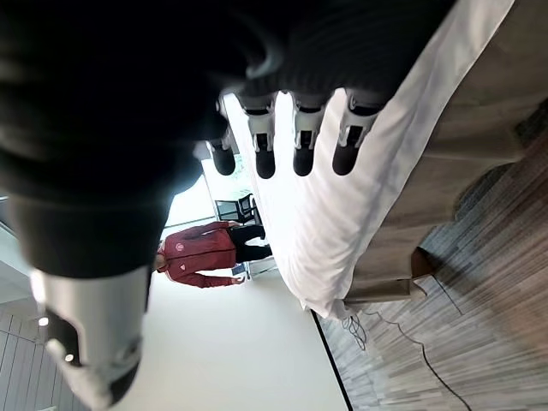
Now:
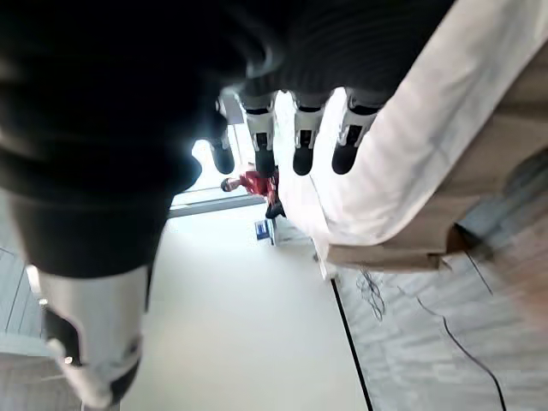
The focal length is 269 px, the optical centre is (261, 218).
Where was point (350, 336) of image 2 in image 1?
[337, 370]
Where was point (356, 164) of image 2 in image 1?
[313, 202]
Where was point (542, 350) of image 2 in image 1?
[518, 368]
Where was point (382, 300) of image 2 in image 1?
[362, 329]
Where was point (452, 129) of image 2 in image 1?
[394, 167]
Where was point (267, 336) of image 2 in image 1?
[251, 381]
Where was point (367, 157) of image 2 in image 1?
[322, 195]
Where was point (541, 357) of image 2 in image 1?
[519, 375]
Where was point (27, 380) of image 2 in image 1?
out of view
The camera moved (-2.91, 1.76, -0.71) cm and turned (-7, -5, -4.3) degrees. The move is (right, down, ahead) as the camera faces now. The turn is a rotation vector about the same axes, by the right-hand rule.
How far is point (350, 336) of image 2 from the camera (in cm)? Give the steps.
In image 1: (337, 370)
Lens distortion: small
With the camera's turn undone = (337, 370) rotated by (7, 5, 4.3) degrees = (347, 338)
Disparity in x = 347 - 350 = -3 px, too small to triangulate
Depth ≈ 231.4 cm
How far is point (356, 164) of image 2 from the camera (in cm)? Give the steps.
In image 1: (313, 202)
Lens distortion: small
With the camera's turn undone = (313, 202) rotated by (7, 5, 4.3) degrees = (341, 173)
Disparity in x = 341 - 356 = -15 px
Pixels from centre = 341 - 261 = 80 px
Depth = (focal length · move right - pixels from centre · move ahead) / disparity = (269 · (-2.91) - 80 · (-0.71)) / (-15) = (-782.79 - (-56.8)) / (-15) = -725.99 / (-15) = 48.4 cm
